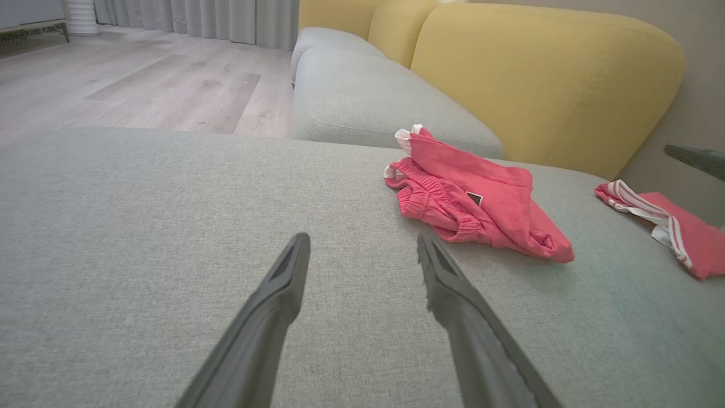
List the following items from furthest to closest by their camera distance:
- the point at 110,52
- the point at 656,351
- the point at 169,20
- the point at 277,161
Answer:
the point at 169,20
the point at 110,52
the point at 277,161
the point at 656,351

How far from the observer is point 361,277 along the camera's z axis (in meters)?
0.22

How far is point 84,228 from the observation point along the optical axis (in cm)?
21.2

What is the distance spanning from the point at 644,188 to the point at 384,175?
84.5cm

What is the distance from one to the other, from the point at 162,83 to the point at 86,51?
962mm

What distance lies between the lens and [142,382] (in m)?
0.14

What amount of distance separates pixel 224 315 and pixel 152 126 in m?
1.34

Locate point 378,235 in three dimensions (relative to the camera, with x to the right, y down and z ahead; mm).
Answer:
(15, 18, 263)

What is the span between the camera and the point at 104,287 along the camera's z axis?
7.03 inches

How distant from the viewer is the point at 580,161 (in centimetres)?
71.5

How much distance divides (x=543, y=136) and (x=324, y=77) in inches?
25.48

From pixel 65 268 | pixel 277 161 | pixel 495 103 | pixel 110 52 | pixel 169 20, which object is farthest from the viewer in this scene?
pixel 169 20

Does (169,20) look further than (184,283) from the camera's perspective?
Yes

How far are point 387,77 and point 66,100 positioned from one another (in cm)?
148.5

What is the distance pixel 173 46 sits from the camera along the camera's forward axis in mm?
2415

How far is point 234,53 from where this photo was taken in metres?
2.63

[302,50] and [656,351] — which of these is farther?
[302,50]

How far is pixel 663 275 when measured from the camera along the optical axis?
31.1 centimetres

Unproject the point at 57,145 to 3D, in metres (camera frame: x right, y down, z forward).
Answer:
(-0.362, -0.084, 0.309)

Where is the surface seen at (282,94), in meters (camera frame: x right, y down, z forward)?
(-0.526, -0.807, 1.824)

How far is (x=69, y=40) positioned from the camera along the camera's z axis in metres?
2.05

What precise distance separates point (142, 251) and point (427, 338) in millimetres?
221

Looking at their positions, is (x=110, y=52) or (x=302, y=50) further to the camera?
(x=110, y=52)
